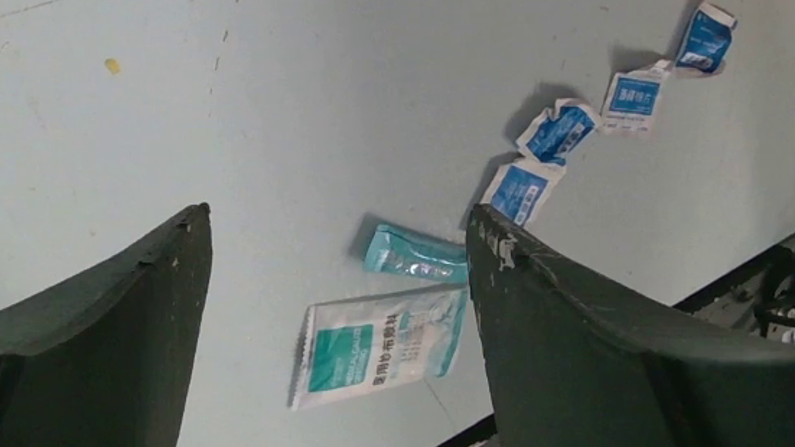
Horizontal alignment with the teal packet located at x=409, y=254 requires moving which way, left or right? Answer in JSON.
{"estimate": "right"}
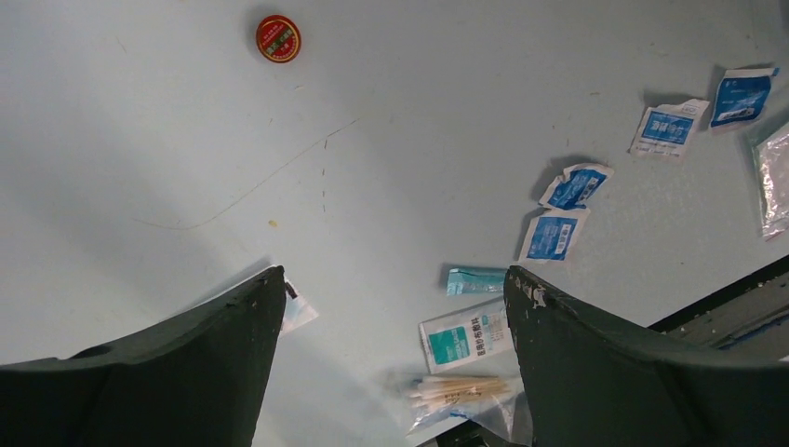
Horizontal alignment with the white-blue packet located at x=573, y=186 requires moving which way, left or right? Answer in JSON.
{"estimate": "right"}
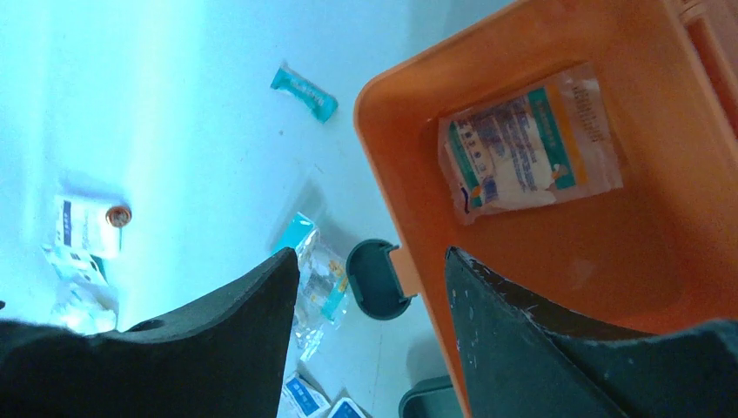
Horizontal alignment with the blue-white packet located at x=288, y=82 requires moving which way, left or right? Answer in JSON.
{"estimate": "left"}
